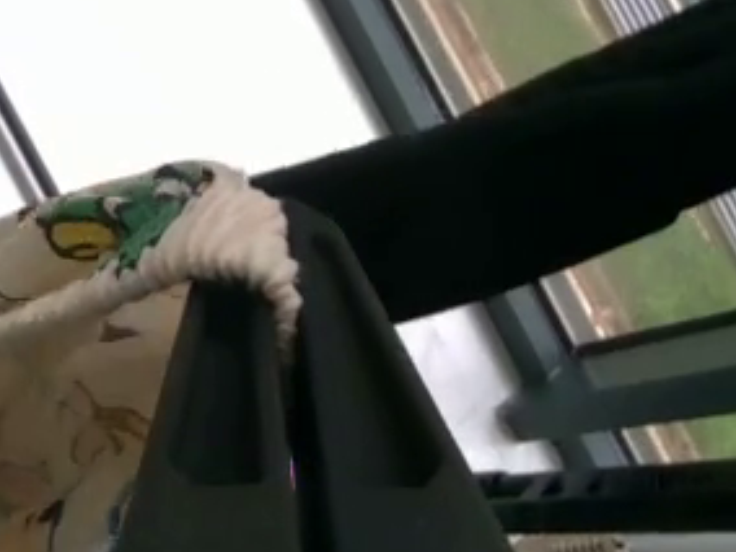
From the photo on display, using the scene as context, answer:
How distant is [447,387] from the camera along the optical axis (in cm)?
134.9

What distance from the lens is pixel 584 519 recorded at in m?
0.584

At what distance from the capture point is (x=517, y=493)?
64.0cm

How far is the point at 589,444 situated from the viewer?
1.412m

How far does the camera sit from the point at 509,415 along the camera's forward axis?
1410mm

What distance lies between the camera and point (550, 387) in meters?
1.416

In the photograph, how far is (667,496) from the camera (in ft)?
1.771
